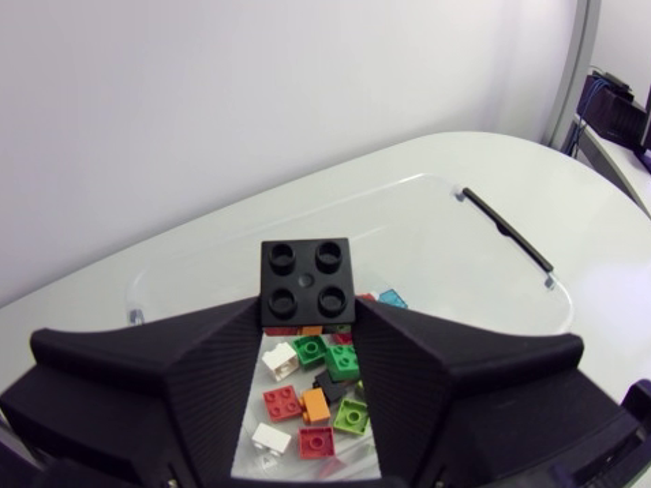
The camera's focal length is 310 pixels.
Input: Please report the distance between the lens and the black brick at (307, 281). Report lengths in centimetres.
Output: Roughly 10.4cm from the viewpoint.
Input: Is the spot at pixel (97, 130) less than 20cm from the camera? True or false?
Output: false
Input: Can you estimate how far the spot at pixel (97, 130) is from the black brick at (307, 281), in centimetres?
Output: Somewhere around 38.8cm.
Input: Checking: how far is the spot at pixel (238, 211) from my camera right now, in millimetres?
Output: The spot at pixel (238, 211) sits about 491mm away.
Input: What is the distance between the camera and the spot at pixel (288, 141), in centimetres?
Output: It's 50.5cm away.
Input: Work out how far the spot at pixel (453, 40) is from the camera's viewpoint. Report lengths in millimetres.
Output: Its depth is about 548mm.
